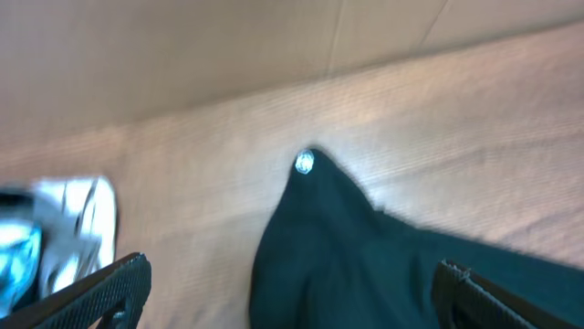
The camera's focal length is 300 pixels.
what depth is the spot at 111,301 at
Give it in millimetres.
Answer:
Roughly 76 millimetres from the viewpoint.
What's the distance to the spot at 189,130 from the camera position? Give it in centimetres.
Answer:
39.7 centimetres from the camera.
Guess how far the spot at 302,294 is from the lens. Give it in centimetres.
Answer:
Roughly 33.0 centimetres from the viewpoint.
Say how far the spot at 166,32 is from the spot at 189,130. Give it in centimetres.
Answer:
Somewhere around 14.2 centimetres.
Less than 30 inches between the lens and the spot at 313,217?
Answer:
Yes
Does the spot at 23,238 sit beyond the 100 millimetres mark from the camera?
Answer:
Yes
